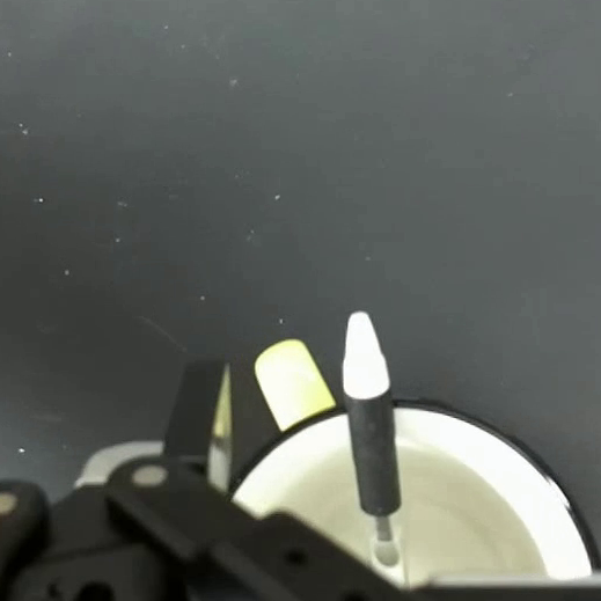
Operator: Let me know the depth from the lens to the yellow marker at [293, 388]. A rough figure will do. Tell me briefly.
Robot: I'd say 23 centimeters.
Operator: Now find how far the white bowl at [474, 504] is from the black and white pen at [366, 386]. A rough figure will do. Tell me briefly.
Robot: About 4 centimeters, straight-line.
